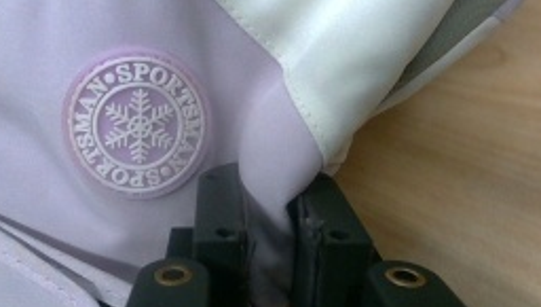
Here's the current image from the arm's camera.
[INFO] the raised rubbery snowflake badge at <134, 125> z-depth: 8.9 cm
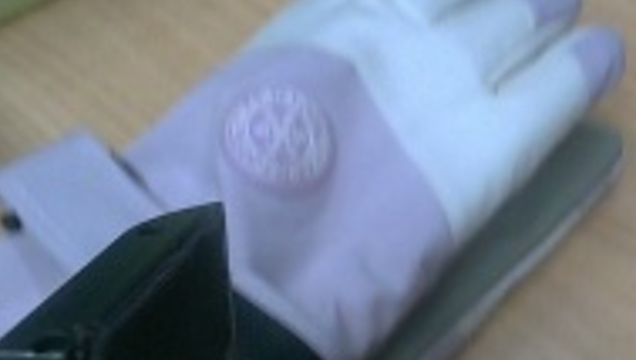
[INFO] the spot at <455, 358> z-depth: 22.2 cm
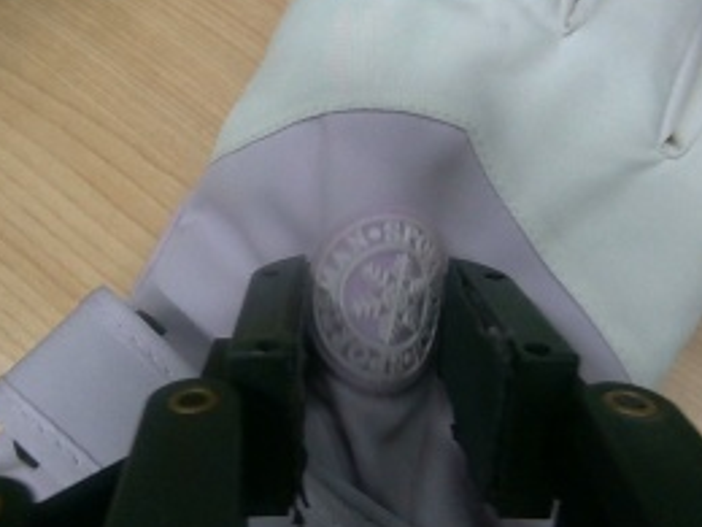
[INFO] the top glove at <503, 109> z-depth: 9.8 cm
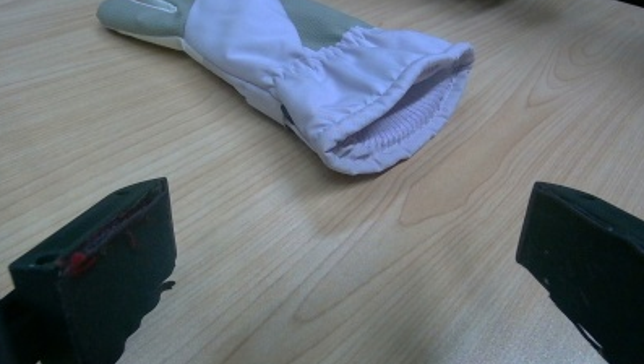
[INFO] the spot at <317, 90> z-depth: 15.9 cm
